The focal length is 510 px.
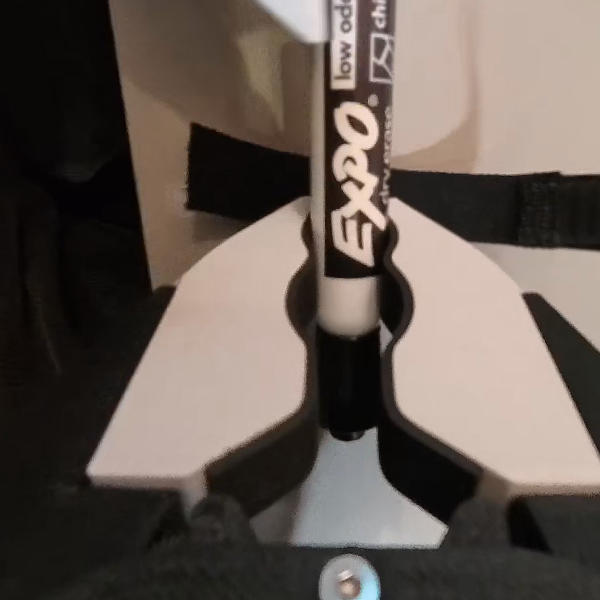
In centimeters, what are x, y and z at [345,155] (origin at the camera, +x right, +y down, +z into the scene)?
(1.0, -3.0, 9.9)

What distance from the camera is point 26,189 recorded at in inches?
8.91

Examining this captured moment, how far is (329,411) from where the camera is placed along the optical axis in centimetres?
12.6

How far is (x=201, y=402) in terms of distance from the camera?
7.8 cm

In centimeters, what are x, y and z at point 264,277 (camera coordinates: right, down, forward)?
(-0.6, -0.5, 10.1)

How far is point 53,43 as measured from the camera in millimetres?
217

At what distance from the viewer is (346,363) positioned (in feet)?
0.390

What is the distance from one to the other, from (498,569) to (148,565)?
0.116ft

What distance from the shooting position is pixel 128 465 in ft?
0.235

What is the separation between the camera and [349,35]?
3.58 inches

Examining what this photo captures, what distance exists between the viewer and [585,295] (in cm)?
16.6

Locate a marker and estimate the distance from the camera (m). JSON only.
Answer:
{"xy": [361, 132], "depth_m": 0.097}
